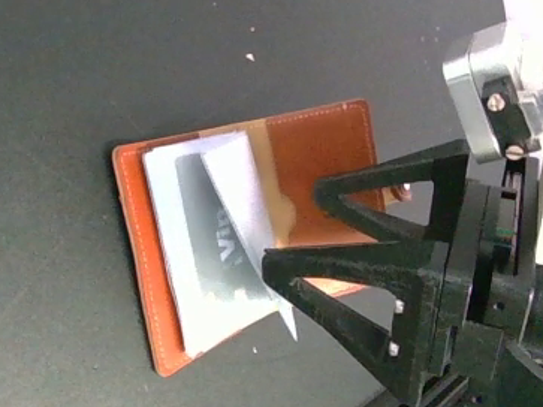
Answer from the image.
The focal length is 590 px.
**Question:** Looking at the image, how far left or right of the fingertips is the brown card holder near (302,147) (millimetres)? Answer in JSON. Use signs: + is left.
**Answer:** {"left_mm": -40}

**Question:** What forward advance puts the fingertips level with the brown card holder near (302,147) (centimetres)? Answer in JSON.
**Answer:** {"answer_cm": 21.5}

